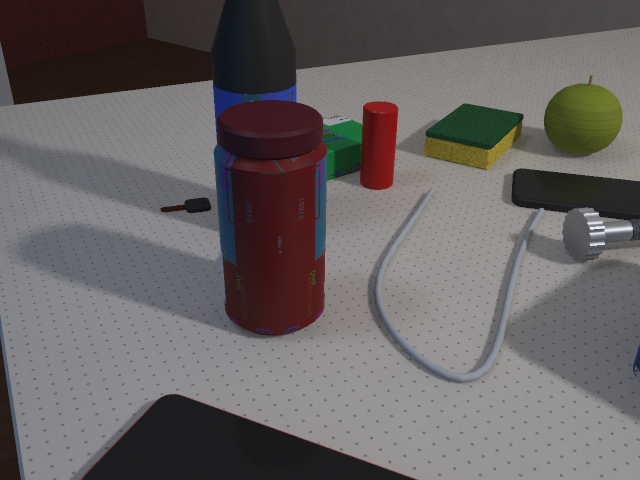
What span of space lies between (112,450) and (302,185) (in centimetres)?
16.4

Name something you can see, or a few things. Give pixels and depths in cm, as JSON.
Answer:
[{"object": "sponge", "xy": [473, 135], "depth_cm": 64.3}, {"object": "key", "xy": [190, 206], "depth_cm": 55.8}]

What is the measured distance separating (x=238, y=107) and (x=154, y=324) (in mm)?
146

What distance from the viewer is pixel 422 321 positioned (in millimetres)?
428

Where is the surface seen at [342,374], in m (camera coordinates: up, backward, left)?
(-0.077, -0.383, -0.013)

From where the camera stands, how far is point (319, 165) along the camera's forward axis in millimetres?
368

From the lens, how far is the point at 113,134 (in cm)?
71.0

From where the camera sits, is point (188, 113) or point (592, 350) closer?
point (592, 350)

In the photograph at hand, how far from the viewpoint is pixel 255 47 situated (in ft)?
1.466

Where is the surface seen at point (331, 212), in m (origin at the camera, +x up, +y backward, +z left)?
(0.023, -0.558, -0.010)

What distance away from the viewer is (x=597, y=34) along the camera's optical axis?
114.7 cm

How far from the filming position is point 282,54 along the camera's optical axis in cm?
45.6

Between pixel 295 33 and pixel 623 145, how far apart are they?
9.898ft

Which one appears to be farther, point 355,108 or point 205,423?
point 355,108

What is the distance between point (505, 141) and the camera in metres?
0.663

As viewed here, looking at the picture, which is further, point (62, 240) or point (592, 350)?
point (62, 240)

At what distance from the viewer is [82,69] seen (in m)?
3.630

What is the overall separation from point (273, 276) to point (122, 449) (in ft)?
0.401
